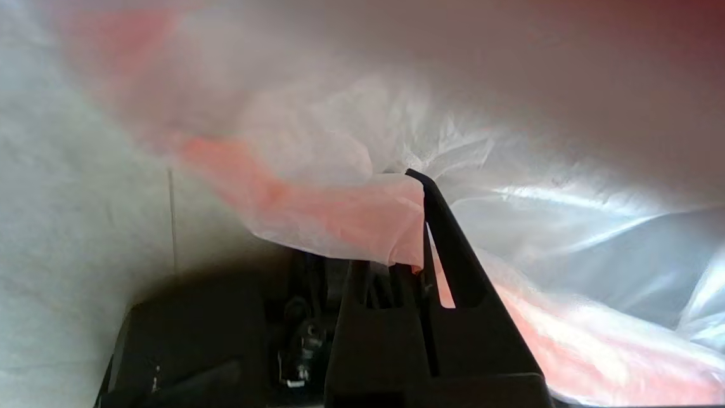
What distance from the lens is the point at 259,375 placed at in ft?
1.200

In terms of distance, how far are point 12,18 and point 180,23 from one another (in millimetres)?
126

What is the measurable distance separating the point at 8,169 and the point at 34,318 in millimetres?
232

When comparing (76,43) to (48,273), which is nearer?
(76,43)

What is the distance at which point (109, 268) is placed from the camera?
0.535m

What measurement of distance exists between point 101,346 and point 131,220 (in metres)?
0.219

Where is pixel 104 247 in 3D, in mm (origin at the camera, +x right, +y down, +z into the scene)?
(-322, 54, 516)

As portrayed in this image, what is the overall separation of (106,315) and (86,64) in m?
0.356

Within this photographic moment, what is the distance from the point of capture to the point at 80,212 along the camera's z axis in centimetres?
47.6

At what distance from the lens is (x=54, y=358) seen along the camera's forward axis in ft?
1.878

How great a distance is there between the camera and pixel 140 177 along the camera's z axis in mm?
466

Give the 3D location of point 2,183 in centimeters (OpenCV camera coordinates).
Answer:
(-37.0, -2.2, 42.6)

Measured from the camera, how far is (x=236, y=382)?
364 millimetres

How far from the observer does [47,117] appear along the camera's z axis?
0.393m

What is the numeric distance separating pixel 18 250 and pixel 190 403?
30.8cm

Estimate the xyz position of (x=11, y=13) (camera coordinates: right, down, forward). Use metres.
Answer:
(-0.278, -0.151, 0.328)

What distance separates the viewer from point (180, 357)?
0.405 m

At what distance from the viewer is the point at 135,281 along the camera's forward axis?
0.555m

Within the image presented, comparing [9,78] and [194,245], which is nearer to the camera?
[9,78]

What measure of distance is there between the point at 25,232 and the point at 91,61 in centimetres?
24.0

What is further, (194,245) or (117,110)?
(194,245)
